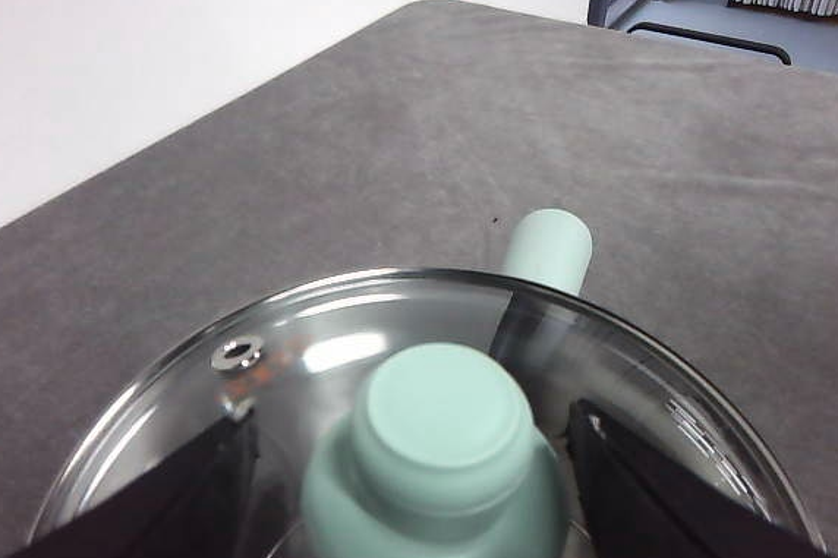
Looking at this frame, how far are the fingertips from the mint knob seen at [438, 475]?
roughly 21 millimetres
